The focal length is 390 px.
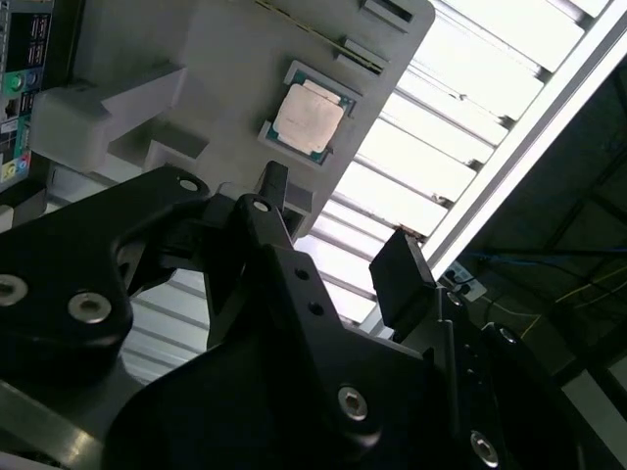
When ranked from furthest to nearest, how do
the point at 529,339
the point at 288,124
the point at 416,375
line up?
1. the point at 529,339
2. the point at 288,124
3. the point at 416,375

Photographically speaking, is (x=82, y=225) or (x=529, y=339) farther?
(x=529, y=339)

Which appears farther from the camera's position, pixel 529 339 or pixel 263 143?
pixel 529 339

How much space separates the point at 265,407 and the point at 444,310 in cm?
6.5

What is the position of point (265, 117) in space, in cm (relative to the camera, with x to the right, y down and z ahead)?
(-3.5, -8.9, 29.8)

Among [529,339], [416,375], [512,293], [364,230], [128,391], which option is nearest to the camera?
[128,391]

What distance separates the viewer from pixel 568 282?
4.441 ft

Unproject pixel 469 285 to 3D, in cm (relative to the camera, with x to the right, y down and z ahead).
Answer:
(55.4, 18.4, 135.8)

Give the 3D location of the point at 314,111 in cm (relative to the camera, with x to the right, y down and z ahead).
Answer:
(0.2, -8.9, 28.1)

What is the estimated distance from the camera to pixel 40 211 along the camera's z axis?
32.6cm

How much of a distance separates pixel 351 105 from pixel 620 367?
1.33 meters

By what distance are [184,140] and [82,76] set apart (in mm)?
87

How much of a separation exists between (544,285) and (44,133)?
1.53 meters

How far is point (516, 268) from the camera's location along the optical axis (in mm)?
1320

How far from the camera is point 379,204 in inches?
13.40

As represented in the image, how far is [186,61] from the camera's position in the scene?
280 mm

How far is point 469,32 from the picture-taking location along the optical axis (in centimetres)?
27.4

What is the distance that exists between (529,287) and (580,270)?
0.18 meters

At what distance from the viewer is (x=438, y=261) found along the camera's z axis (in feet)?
1.21

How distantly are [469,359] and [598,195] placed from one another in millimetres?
1421

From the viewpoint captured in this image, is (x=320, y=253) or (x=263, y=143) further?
(x=320, y=253)

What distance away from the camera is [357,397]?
6.3 cm

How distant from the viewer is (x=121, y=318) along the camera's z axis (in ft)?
0.20
